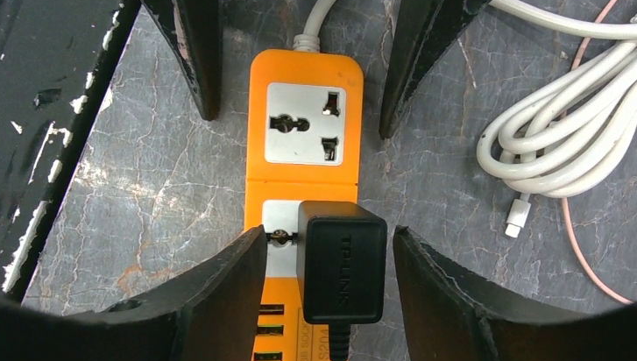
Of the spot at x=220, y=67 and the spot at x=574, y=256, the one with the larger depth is the spot at x=574, y=256.
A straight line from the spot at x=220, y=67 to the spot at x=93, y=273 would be 11.8 cm long.
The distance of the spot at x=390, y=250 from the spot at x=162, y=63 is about 14.8 cm.
